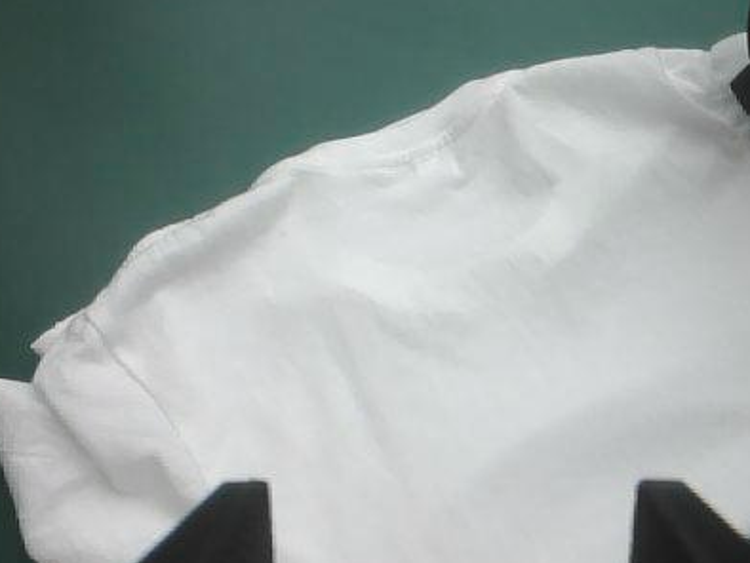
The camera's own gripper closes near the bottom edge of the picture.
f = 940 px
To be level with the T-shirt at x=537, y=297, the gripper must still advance 36.5 centimeters.
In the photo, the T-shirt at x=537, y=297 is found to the right of the gripper.
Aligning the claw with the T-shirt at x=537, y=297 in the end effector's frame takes 4.7 centimeters to the right and 10.4 centimeters down.
